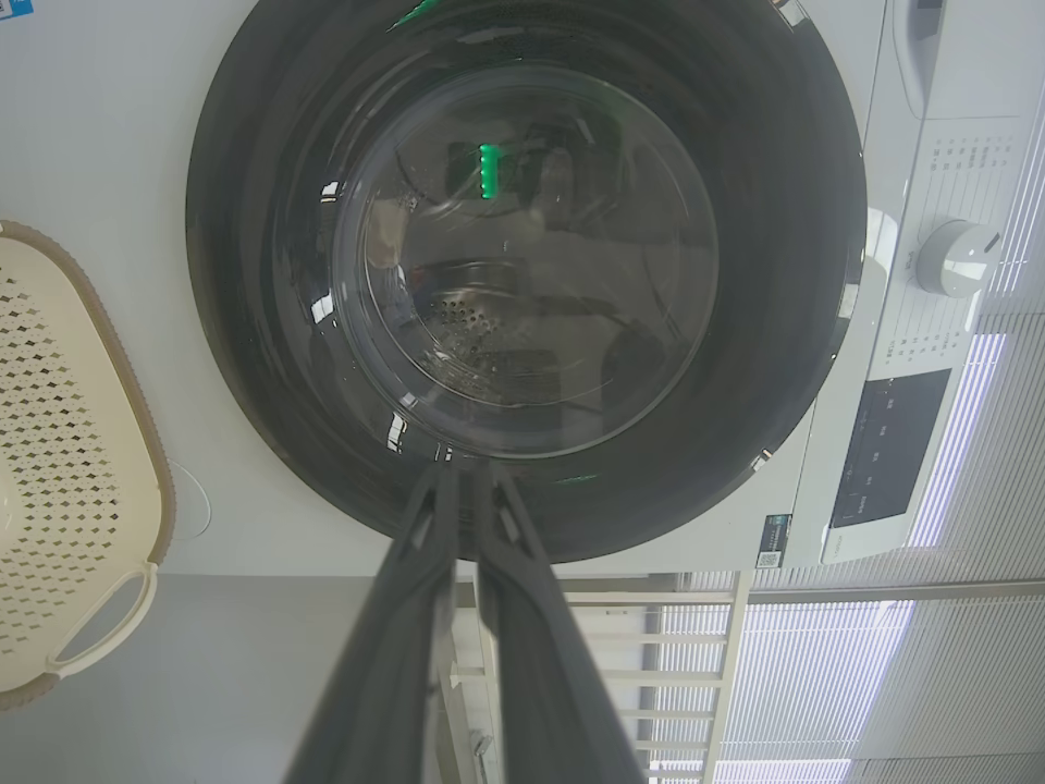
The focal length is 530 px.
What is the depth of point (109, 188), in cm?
40.0
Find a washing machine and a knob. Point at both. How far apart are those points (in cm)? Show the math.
Washing machine: pixel (550, 235), depth ≈ 40.1 cm
Knob: pixel (961, 252), depth ≈ 37.0 cm
Difference in the image plane ≈ 29.5 cm
Depth difference = 40.1 - 37.0 = 3.1 cm
Total distance = √(difference in the image plane² + depth difference²) = √(29.5² + 3.1²) = 29.7 cm
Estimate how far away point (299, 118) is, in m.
0.347
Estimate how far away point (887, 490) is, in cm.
47.8
